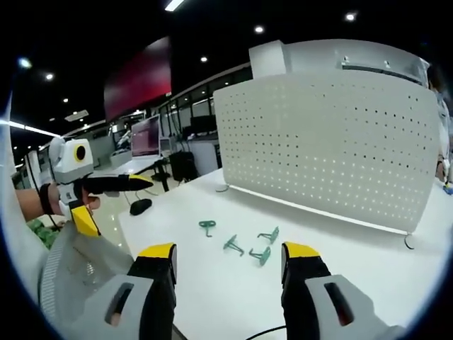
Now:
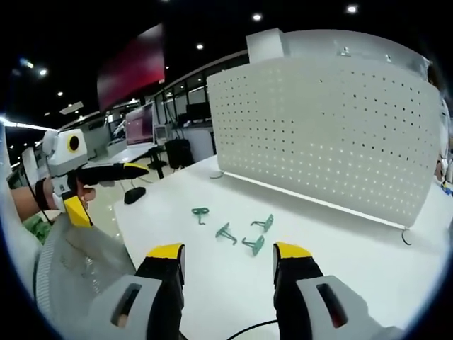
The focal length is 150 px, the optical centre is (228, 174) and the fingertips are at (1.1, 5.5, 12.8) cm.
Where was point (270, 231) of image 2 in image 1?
[276, 243]
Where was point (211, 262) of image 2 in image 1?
[218, 273]
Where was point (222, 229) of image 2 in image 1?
[229, 241]
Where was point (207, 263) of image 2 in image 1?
[214, 274]
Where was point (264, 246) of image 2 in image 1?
[271, 256]
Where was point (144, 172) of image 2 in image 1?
[149, 184]
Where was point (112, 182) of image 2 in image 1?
[116, 192]
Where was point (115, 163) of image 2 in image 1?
[120, 175]
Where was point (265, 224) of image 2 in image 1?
[271, 236]
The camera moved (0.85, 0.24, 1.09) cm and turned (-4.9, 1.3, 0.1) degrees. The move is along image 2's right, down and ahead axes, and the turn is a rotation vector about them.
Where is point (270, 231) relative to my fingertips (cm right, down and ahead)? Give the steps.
Match in image 1: (276, 243)
Lens distortion: too large to triangulate
Estimated depth ≈ 29.5 cm
Right of the camera ≈ 9.0 cm
Down from the camera ≈ 12.2 cm
Offset = (right, down, depth) - fingertips = (9.0, 12.2, 29.5) - (1.1, 5.5, 12.8) = (7.9, 6.7, 16.7) cm
Would closing now pinch that exact spot? no
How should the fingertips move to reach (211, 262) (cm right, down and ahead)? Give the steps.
Match in image 1: (218, 273)
Lens distortion: too large to triangulate
Estimated depth ≈ 24.1 cm
Right of the camera ≈ -3.2 cm
Down from the camera ≈ 16.1 cm
Offset = (right, down, depth) - fingertips = (-3.2, 16.1, 24.1) - (1.1, 5.5, 12.8) = (-4.3, 10.6, 11.3) cm
Would closing now pinch that exact spot? no
